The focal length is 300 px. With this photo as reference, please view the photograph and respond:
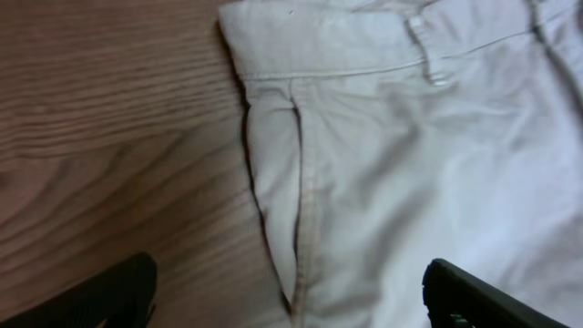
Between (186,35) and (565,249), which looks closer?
(186,35)

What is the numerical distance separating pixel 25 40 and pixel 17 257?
11.8cm

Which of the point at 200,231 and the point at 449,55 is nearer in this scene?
the point at 200,231

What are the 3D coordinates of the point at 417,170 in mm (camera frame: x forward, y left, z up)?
(204, -86, -4)

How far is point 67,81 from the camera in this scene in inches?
6.49

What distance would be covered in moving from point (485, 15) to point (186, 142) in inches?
9.40

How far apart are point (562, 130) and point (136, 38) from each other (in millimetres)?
320

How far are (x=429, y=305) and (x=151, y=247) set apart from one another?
14.9 centimetres

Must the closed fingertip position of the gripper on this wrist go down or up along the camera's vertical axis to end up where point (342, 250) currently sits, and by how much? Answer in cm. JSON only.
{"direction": "down", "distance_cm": 2.1}

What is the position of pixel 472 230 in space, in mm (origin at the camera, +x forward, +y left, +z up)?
(214, -131, -48)

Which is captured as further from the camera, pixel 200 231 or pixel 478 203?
pixel 478 203

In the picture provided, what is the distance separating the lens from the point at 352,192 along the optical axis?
195 mm

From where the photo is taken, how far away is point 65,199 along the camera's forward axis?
164mm

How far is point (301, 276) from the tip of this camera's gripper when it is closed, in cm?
10.2

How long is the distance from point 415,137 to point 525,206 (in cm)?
10.9

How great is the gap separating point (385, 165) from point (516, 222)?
11.9 cm

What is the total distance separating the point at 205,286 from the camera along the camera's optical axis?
178mm

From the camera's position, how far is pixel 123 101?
0.171 meters

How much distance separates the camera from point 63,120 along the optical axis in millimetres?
164

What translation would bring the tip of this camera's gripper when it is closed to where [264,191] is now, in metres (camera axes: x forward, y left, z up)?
(0.091, 0.017, 0.017)

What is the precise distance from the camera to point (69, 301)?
6.2 centimetres

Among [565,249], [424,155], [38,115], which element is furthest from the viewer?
[565,249]

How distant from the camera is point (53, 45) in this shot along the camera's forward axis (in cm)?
16.4

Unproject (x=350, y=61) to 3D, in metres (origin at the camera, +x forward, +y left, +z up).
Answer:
(0.198, -0.038, 0.069)

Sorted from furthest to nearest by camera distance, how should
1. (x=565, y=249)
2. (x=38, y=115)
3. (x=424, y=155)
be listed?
(x=565, y=249)
(x=424, y=155)
(x=38, y=115)

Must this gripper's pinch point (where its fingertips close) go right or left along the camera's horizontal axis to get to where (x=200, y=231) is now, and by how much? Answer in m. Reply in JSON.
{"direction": "left", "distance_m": 0.054}

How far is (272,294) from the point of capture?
0.611 feet
